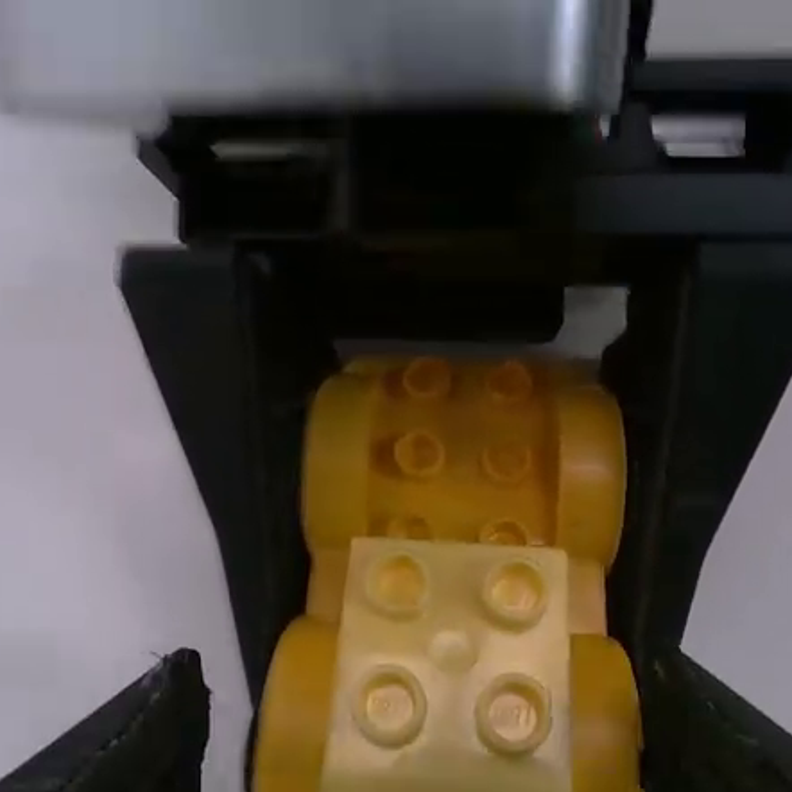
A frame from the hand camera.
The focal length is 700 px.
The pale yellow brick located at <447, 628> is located 9 millimetres from the end effector's fingertips.
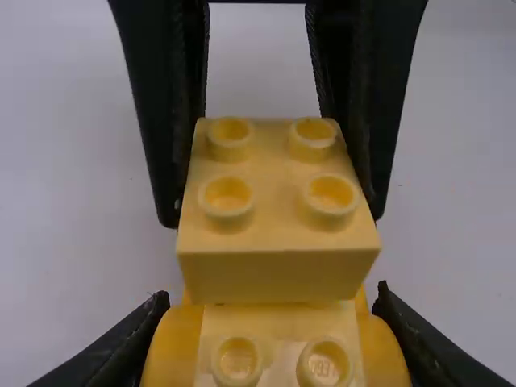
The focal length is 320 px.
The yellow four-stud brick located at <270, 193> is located 51 millimetres from the end effector's fingertips.
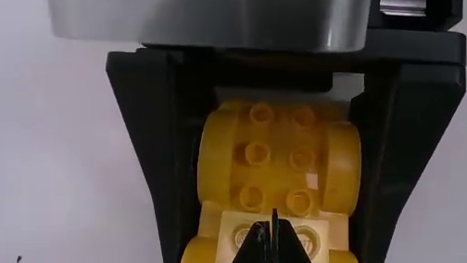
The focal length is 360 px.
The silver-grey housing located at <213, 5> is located 67 millimetres from the end effector's fingertips.
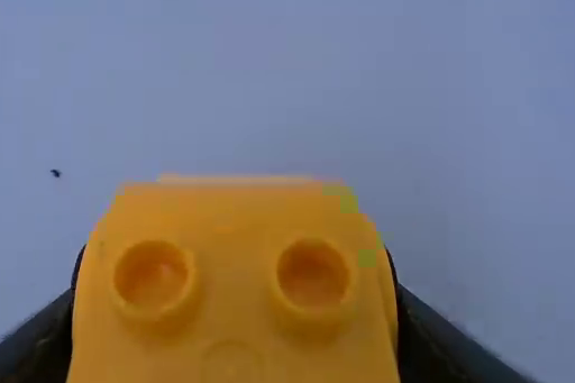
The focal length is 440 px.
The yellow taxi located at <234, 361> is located 28 millimetres from the end effector's fingertips.
